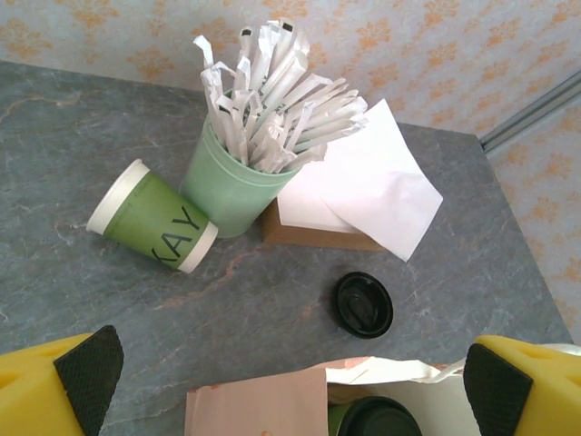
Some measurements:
With respect to the fingertips, the paper bag at pixel (315, 385) shows up on the right side of the frame.
Vertical direction in the photo, the paper bag at pixel (315, 385) to the dark green paper cup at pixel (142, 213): up.
In the frame, the dark green paper cup relative to the black lid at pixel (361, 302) is on the left.
versus the dark green paper cup, the paper bag at pixel (315, 385) in camera depth: closer
toward the black lid, the camera-relative depth direction for the paper bag at pixel (315, 385): farther
